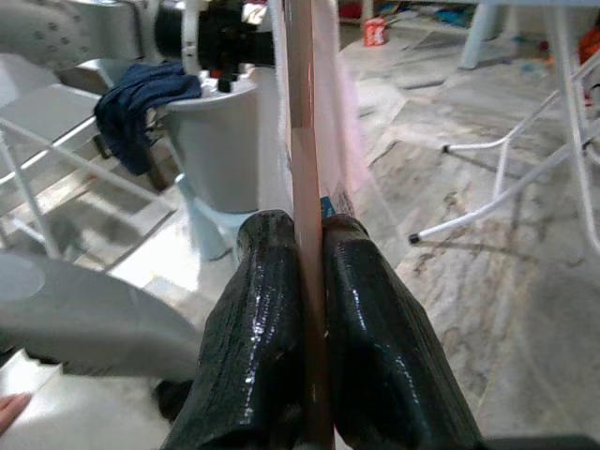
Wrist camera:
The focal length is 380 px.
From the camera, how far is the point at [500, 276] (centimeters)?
101.2 centimeters.
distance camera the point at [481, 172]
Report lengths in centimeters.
131.2 centimeters.
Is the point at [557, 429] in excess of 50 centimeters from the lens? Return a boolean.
True
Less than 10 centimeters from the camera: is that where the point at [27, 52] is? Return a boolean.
False
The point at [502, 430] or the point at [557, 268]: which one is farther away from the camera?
The point at [557, 268].
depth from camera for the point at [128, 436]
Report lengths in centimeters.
83.1 centimeters.
